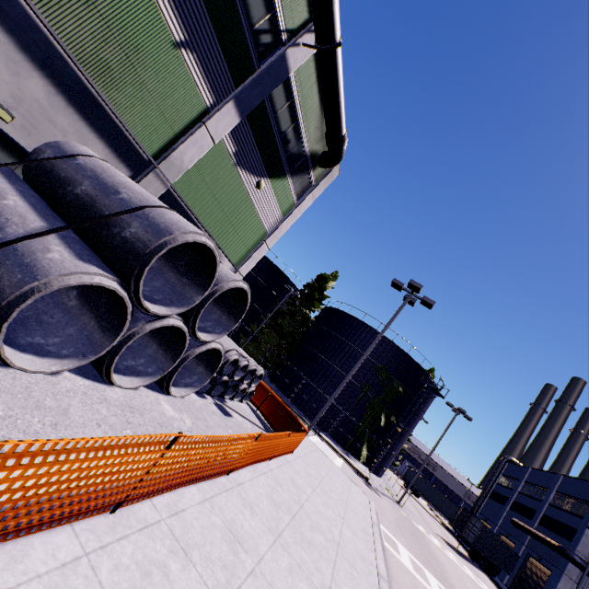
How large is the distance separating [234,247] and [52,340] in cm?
1184

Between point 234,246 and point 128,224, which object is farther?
point 234,246

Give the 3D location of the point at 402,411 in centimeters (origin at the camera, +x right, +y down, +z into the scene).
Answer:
(1186, 1287, 3231)

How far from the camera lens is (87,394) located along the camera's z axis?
17.9 ft

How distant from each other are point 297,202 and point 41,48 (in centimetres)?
1346

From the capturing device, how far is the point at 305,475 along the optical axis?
10984mm

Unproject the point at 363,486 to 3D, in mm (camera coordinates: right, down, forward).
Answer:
(4933, 13622, 20906)

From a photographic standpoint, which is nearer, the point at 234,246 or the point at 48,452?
the point at 48,452

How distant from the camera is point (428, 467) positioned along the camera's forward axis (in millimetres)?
73438

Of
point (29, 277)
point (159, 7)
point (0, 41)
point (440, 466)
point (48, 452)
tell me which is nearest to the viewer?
point (48, 452)

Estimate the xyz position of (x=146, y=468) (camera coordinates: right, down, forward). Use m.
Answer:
(-1.75, 2.06, 3.49)

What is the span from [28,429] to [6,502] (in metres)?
2.10

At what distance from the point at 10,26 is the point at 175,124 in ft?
14.8

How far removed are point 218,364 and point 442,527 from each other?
48.3 meters

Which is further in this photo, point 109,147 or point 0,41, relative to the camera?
point 109,147

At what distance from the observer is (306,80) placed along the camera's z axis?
46.6 ft

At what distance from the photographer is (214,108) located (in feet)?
37.7

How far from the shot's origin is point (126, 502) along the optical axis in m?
3.68

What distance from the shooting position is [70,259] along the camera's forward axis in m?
4.76

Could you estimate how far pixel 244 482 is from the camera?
6730 millimetres

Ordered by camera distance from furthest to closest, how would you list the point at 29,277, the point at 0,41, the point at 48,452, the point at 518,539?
the point at 518,539 → the point at 0,41 → the point at 29,277 → the point at 48,452

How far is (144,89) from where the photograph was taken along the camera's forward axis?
9.40m

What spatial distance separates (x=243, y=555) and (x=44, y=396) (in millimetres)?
3942
